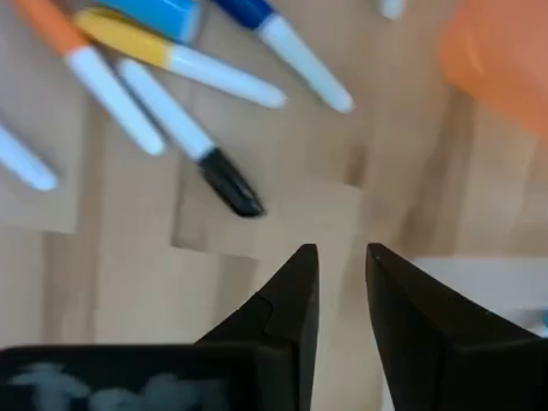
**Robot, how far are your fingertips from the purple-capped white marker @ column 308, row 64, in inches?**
3.9 in away.

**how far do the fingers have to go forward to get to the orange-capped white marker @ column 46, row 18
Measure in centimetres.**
Around 6.9 cm to go.

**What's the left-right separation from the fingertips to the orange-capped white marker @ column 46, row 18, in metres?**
Roughly 0.116 m left.

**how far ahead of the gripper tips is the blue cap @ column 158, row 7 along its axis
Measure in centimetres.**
Around 7.0 cm to go.

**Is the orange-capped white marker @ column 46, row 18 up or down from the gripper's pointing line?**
Move up.

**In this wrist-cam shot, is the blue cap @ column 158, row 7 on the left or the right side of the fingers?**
Left, no doubt.

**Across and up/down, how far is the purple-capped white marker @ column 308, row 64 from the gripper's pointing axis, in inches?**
Shift 0.5 in left and 2.1 in up.

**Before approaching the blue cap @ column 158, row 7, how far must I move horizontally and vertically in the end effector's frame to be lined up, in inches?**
The gripper should go 2.8 in left and 2.9 in up.

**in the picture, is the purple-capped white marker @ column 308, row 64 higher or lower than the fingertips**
The purple-capped white marker @ column 308, row 64 is higher in the picture.

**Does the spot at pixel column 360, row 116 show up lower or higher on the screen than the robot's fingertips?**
In the photo, the spot at pixel column 360, row 116 appears higher than the robot's fingertips.

